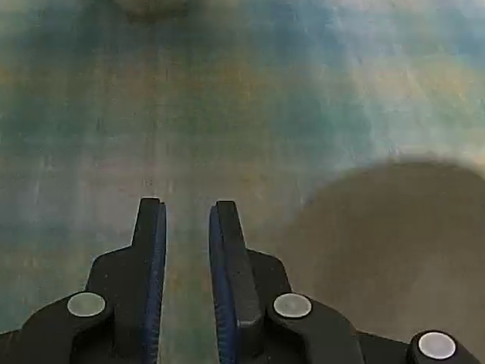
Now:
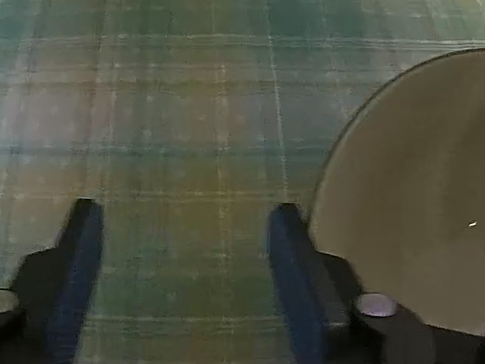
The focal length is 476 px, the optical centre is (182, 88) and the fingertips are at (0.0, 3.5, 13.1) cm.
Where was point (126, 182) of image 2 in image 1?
[187, 257]
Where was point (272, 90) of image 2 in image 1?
[296, 183]
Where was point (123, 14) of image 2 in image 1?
[172, 118]
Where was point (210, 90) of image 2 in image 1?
[248, 184]
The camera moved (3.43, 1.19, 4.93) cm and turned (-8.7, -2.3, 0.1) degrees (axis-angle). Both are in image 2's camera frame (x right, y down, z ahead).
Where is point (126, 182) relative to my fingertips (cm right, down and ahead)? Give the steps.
Match in image 1: (187, 257)
Lens distortion: small
Without the rotation = (187, 257) rotated by (8.7, 2.3, -0.1) degrees = (206, 179)
Shift in x = 206 − 126 = 80 px
Pixels from centre = 206 − 182 = 24 px
Depth = (focal length × move right − pixels from centre × move ahead) / shift = (476 × 3.43 − 24 × 4.93) / 80 = (1632.68 − 118.32) / 80 = 1514.36 / 80 = 18.9 cm
Right of the camera = (x − centre x) × depth / focal length = (126 − 182) × 18.9 / 476 = -2.2 cm
Down from the camera = (y − centre y) × depth / focal length = (182 − 88) × 18.9 / 476 = 3.7 cm
From the fingertips = (right, down, depth) − fingertips = (-2.2, 3.7, 18.9) − (0.0, 3.5, 13.1) = (-2.2, 0.2, 5.8) cm
Is that point where the fingertips would close? no
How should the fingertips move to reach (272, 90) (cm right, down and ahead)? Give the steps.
Match in image 1: (296, 183)
Lens distortion: too large to triangulate
Estimated depth ≈ 20.9 cm
Right of the camera = (x − centre x) × depth / focal length = (272 − 182) × 20.9 / 476 = 4.0 cm
Down from the camera = (y − centre y) × depth / focal length = (90 − 88) × 20.9 / 476 = 0.1 cm
From the fingertips = (right, down, depth) − fingertips = (4.0, 0.1, 20.9) − (0.0, 3.5, 13.1) = (4.0, -3.4, 7.8) cm
Is that point where the fingertips would close? no
